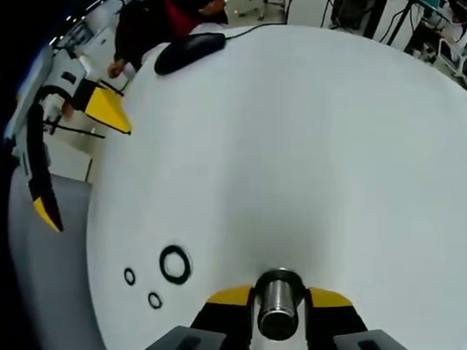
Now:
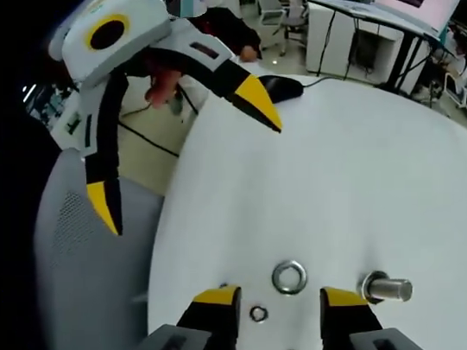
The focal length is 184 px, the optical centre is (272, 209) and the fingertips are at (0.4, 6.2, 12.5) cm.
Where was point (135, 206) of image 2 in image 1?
[67, 200]
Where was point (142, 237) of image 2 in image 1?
[77, 225]
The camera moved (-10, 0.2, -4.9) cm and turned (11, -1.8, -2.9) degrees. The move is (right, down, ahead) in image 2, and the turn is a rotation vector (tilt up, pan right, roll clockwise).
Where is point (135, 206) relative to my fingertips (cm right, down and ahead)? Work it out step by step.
Match in image 1: (67, 200)
Lens distortion: too large to triangulate
Estimated depth ≈ 18.6 cm
Right of the camera ≈ -17.5 cm
Down from the camera ≈ -0.5 cm
From the fingertips = (right, down, depth) - fingertips = (-17.5, -0.5, 18.6) - (0.4, 6.2, 12.5) = (-17.9, -6.7, 6.1) cm
Between the fingers? no
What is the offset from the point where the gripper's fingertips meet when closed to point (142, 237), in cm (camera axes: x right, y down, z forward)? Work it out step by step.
Match in image 1: (77, 225)
Lens distortion: too large to triangulate
Estimated depth ≈ 19.7 cm
Right of the camera ≈ -17.1 cm
Down from the camera ≈ 3.6 cm
From the fingertips = (right, down, depth) - fingertips = (-17.1, 3.6, 19.7) - (0.4, 6.2, 12.5) = (-17.5, -2.6, 7.2) cm
Between the fingers? no
